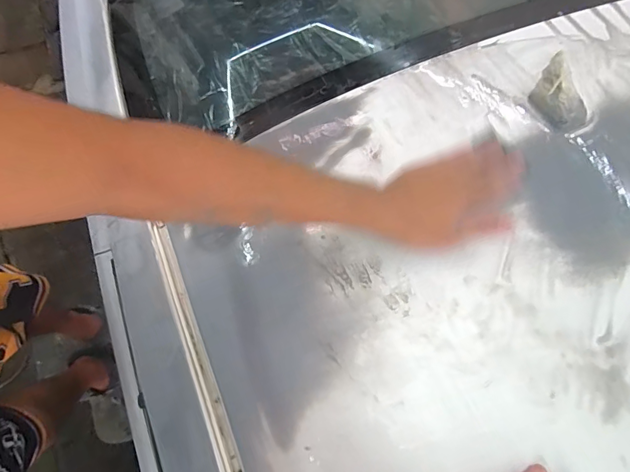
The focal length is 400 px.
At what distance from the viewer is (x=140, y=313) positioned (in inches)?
19.23

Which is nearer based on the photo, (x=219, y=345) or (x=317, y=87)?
(x=219, y=345)

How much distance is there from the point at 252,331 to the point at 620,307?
376mm

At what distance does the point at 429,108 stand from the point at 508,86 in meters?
0.102

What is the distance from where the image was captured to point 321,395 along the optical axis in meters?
0.403

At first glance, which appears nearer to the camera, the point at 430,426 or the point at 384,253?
the point at 430,426

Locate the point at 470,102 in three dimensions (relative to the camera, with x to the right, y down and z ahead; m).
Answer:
(0.194, -0.167, 0.499)

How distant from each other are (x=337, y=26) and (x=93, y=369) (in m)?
1.045

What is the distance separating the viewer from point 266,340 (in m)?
0.434

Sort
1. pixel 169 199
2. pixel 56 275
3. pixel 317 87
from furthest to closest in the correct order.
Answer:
pixel 56 275 > pixel 317 87 > pixel 169 199

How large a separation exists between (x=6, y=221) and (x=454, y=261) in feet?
1.239

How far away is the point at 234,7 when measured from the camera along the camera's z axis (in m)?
0.701

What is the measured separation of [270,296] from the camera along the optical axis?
448mm

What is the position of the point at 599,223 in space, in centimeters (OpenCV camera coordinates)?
(30.0, -1.3, 42.0)

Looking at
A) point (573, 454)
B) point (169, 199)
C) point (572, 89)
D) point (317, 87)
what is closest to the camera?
point (169, 199)

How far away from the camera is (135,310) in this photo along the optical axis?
49.5 cm

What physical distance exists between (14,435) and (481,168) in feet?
2.504

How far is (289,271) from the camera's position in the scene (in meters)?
0.451

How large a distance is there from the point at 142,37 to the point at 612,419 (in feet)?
2.857

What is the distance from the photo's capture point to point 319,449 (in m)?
0.390

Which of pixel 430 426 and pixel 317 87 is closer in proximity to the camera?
pixel 430 426

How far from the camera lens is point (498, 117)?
48.1 centimetres

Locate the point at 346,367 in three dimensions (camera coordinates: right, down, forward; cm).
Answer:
(3.2, 13.5, 40.7)
